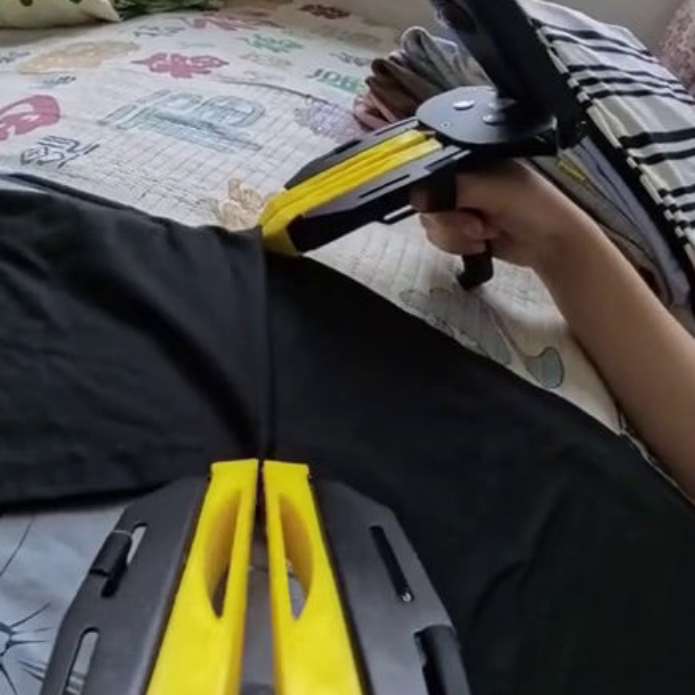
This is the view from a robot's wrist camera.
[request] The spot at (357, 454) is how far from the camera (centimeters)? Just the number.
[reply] 30
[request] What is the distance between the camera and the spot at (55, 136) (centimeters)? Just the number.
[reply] 52
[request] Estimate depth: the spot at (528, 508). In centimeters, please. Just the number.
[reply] 32
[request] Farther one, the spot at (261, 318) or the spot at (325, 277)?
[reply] spot at (325, 277)
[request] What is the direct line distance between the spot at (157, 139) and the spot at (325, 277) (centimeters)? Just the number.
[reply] 35
